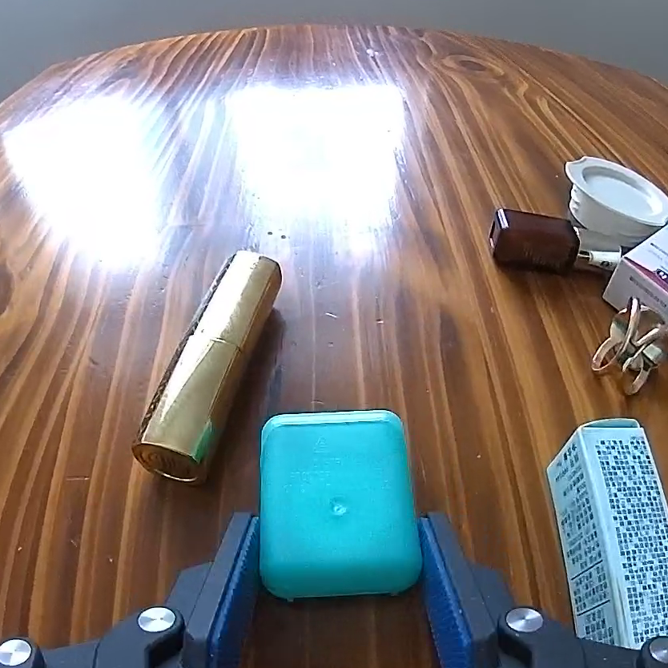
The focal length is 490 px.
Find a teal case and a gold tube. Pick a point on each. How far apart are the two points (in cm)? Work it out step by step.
Teal case: at (336, 506), depth ≈ 11.6 cm
Gold tube: at (193, 397), depth ≈ 13.3 cm
Difference in the image plane ≈ 4.7 cm
Depth difference = 13.3 − 11.6 = 1.7 cm
Distance = √(difference in the image plane² + depth difference²) = √(4.7² + 1.7²) = 5.0 cm
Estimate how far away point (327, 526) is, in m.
0.113
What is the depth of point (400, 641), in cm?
11.4
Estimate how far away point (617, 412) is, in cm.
15.6
